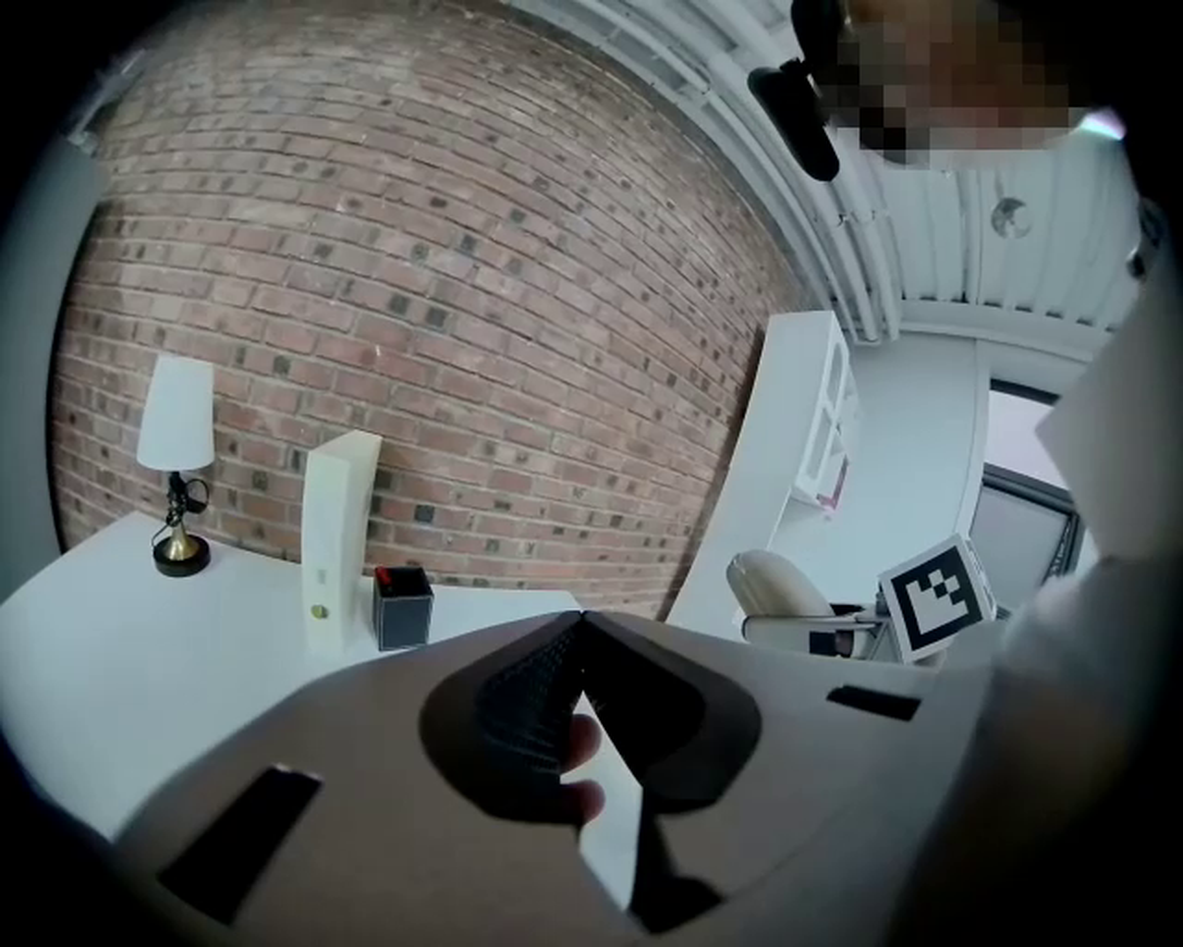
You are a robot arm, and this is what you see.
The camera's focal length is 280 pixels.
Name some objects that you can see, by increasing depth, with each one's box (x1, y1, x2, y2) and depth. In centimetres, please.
1. beige office chair: [726, 549, 898, 660], 19.9 cm
2. black square box: [372, 568, 434, 651], 36.4 cm
3. white shelf: [791, 326, 858, 510], 91.4 cm

